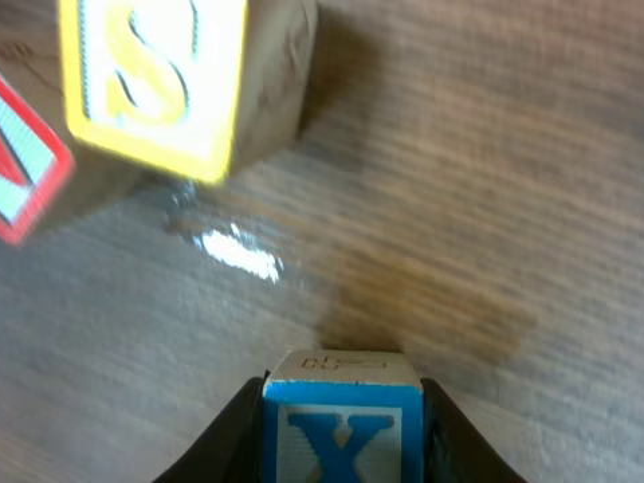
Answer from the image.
From this vantage point, how far off is the spot at pixel x=169, y=427? 14.6 cm.
How far off is the spot at pixel x=324, y=408 from whoever took this picture? 7.6 cm.
At what distance from the camera does the spot at pixel x=572, y=32 appear? 7.1 cm.
depth from camera for the spot at pixel x=77, y=102 7.1 cm.
From where the camera sits, does the spot at pixel x=130, y=412 lie nearer than the spot at pixel x=250, y=137? (yes/no) No.
How far away from the viewer does the spot at pixel x=322, y=451 sit? 7.6 cm.
What distance separates the spot at pixel x=324, y=408 from the spot at pixel x=77, y=102? 6.5 cm.
